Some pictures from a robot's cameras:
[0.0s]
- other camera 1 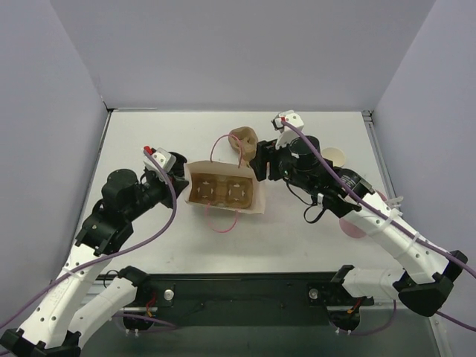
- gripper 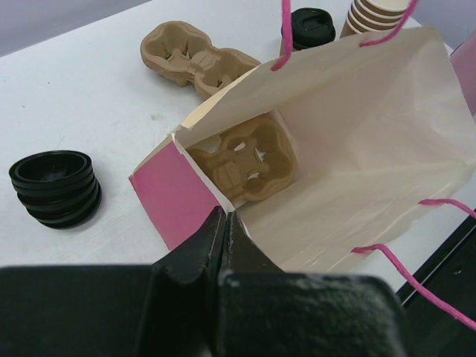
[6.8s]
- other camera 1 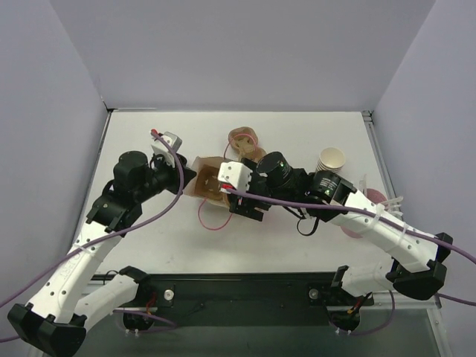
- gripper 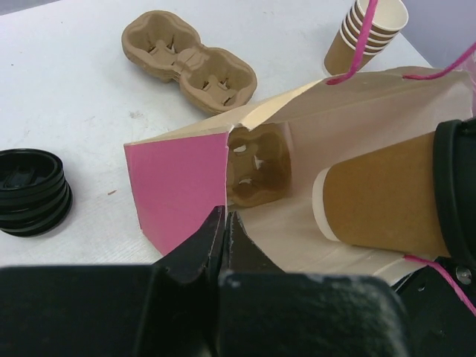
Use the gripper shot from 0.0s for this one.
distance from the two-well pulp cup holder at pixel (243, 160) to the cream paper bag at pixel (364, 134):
5.9 inches
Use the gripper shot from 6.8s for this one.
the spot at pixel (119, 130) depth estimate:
17.3 inches
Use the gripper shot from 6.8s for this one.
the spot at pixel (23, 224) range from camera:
12.8 inches
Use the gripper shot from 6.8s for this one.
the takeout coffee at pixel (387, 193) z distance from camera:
7.1 inches
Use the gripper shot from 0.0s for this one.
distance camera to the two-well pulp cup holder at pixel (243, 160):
14.9 inches
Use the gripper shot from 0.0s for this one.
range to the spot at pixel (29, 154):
17.4 inches
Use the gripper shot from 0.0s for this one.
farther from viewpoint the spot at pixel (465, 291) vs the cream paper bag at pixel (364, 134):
The spot at pixel (465, 291)
